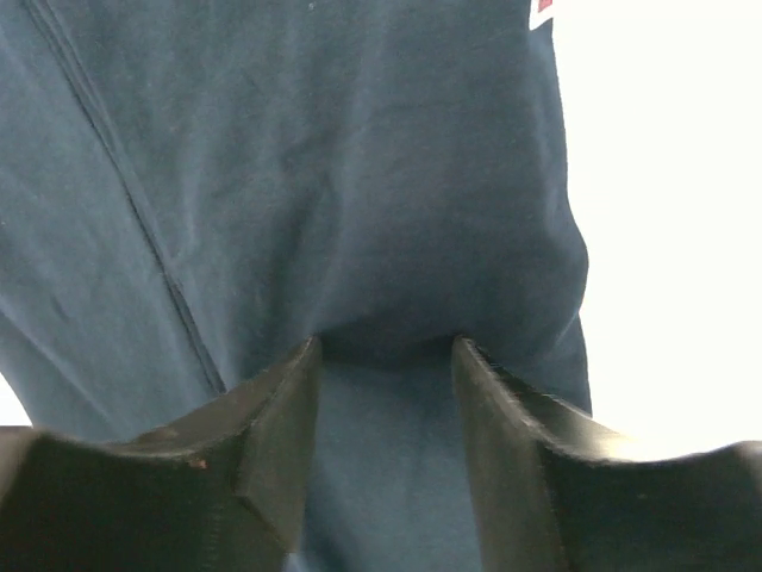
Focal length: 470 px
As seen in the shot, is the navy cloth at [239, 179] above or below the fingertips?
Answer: above
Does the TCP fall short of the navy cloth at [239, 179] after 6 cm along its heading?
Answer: no
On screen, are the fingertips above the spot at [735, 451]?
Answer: yes
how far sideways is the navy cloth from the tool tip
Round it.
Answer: 4 cm left
